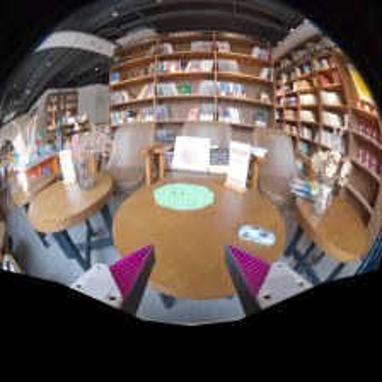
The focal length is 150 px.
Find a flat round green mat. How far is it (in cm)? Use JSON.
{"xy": [184, 197], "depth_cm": 61.5}
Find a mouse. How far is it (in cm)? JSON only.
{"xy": [256, 234], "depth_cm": 39.5}
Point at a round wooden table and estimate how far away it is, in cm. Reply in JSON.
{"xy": [179, 239], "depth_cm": 40.1}
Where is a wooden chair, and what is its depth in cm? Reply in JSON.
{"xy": [160, 164], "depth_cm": 111.8}
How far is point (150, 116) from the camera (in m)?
2.047
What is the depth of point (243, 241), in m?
0.393
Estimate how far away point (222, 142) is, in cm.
122.0
